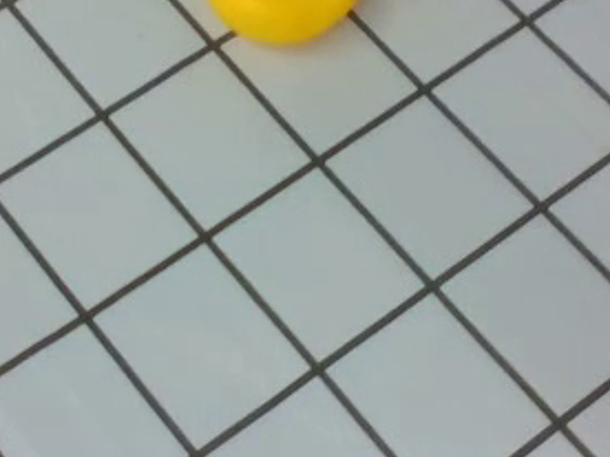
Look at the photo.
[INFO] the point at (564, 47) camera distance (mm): 395
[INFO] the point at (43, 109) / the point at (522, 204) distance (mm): 135
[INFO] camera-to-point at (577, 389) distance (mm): 348
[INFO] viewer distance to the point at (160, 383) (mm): 339
